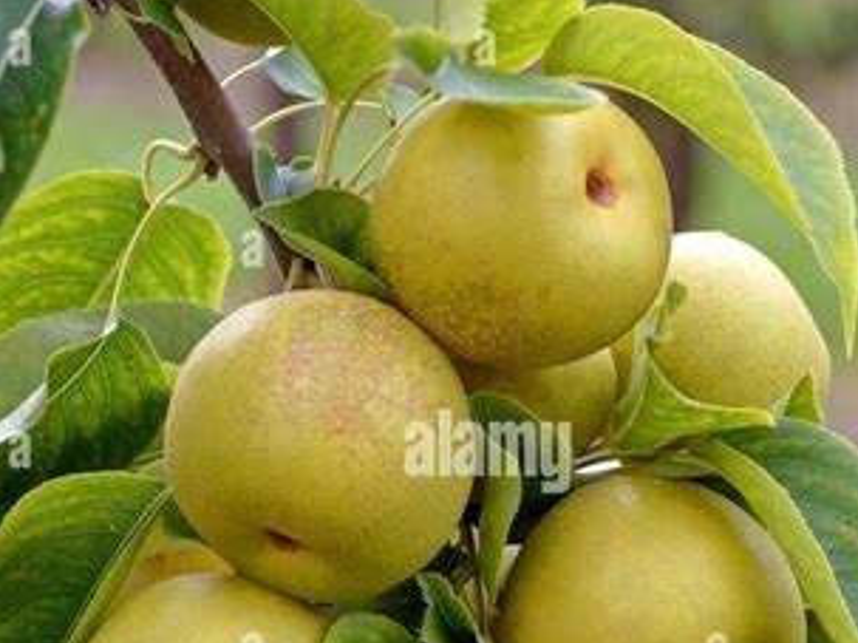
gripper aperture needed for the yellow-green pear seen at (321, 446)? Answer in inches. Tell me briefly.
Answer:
To fit around the yellow-green pear seen at (321, 446), the fingers should spread 3 inches.
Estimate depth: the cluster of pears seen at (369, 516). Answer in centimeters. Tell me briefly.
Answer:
The distance from the camera to the cluster of pears seen at (369, 516) is 92 centimeters.
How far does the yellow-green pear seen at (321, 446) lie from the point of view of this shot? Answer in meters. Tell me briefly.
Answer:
The z-distance from the camera to the yellow-green pear seen at (321, 446) is 0.91 meters.
